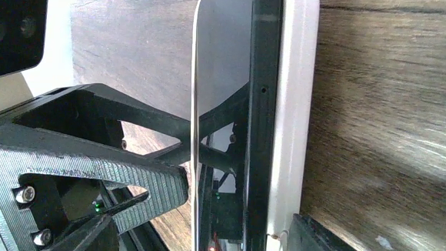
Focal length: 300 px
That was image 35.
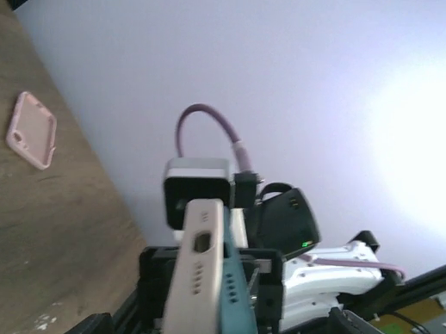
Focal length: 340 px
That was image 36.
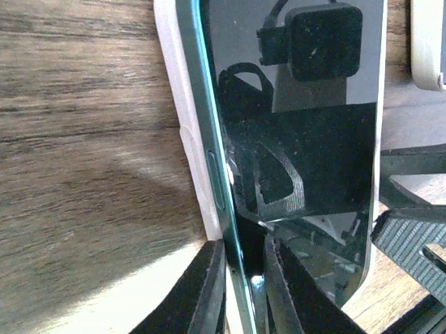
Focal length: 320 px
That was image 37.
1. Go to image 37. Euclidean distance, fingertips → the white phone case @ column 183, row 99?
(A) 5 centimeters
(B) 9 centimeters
A
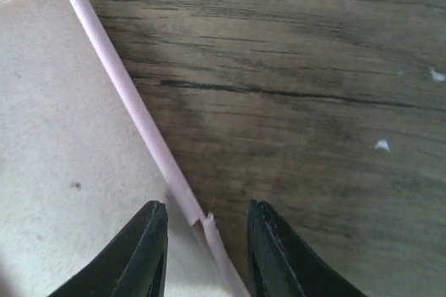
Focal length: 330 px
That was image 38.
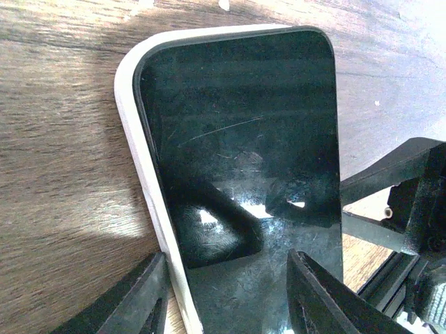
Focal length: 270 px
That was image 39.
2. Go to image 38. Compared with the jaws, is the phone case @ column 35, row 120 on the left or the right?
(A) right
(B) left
B
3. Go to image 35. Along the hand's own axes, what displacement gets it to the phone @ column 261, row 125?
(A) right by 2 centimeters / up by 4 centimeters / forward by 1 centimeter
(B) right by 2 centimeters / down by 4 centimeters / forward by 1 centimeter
A
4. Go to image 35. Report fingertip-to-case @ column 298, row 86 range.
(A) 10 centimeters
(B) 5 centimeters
B
